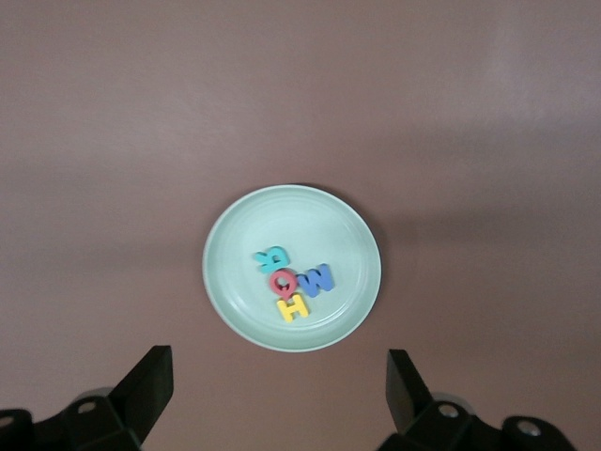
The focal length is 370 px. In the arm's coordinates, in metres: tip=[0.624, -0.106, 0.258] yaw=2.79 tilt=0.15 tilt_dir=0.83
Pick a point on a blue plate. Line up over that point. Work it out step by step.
Blue plate: at (297, 218)
Spot straight below the gripper: (307, 233)
Error right in the picture: about -0.012 m
Error up in the picture: about 0.017 m
Picture right, in the arm's axes = (cos(yaw), sin(yaw)) = (cos(2.79), sin(2.79)) = (-0.939, 0.344)
Picture up, in the arm's axes = (-sin(yaw), cos(yaw)) = (-0.344, -0.939)
Move = error right * picture right + error up * picture up = -0.012 * (-0.939, 0.344) + 0.017 * (-0.344, -0.939) = (0.005, -0.020) m
New position = tip + move = (0.624, -0.106) + (0.005, -0.020) = (0.629, -0.126) m
Distance to move = sqrt(0.005^2 + (-0.020)^2) = 0.021 m
Already lined up (within 0.02 m)? 0.021 >= 0.02, so no
